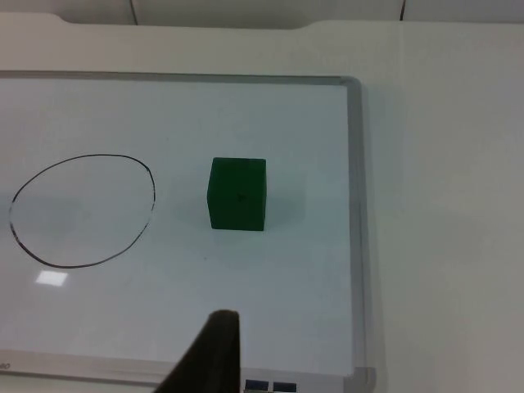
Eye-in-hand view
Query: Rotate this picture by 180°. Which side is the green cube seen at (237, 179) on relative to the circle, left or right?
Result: left
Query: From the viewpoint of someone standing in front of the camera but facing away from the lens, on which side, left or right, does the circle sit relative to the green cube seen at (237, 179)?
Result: left
